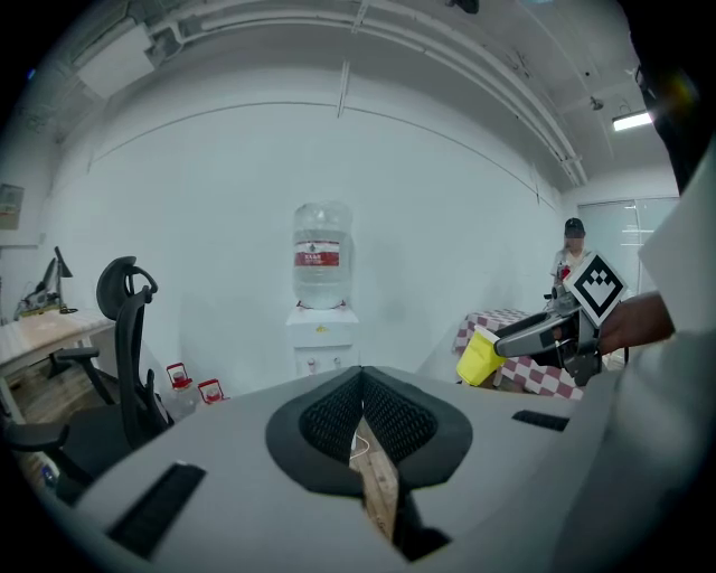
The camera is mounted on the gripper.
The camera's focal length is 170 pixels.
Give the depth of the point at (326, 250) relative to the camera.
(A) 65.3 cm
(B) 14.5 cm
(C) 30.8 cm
A
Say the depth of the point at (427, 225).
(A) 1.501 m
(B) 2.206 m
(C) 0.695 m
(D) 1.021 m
D
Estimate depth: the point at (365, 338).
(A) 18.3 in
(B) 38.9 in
B
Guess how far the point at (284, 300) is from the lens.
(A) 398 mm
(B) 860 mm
B
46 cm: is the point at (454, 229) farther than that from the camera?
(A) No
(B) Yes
B
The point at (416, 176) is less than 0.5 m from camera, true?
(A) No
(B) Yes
A
